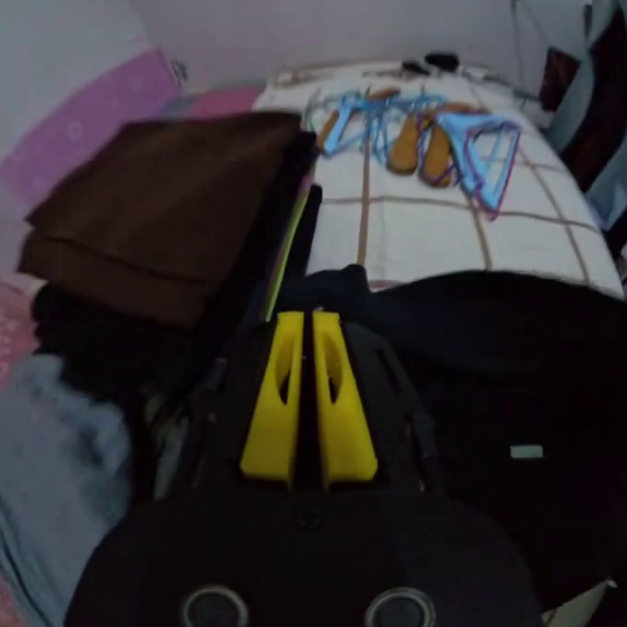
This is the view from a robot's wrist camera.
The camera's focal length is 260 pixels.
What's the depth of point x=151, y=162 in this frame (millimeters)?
237 millimeters.
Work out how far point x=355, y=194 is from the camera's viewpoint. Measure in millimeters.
506 millimeters.
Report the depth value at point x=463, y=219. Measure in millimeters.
424 millimeters.
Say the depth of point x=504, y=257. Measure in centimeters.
37.6 centimeters.
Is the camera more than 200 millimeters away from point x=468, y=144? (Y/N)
Y.
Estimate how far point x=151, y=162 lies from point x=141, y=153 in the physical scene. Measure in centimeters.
4.0 centimeters.
